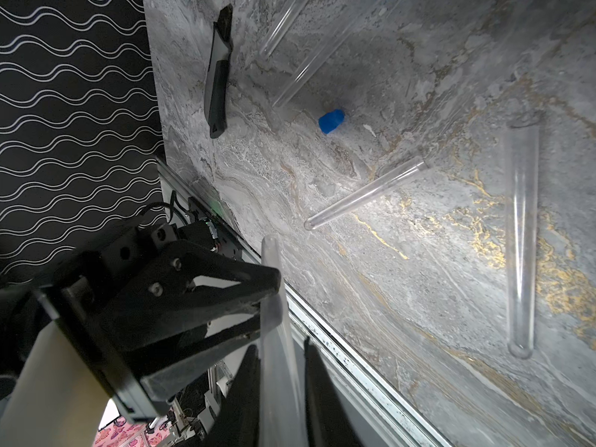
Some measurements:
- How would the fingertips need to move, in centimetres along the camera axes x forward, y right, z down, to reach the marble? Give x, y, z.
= (7.5, 10.2, -14.6)
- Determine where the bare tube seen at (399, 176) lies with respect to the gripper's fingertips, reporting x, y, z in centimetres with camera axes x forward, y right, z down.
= (11.5, 9.3, -8.4)
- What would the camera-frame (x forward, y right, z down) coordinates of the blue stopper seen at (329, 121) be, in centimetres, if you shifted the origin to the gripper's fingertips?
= (13.7, 3.8, -13.4)
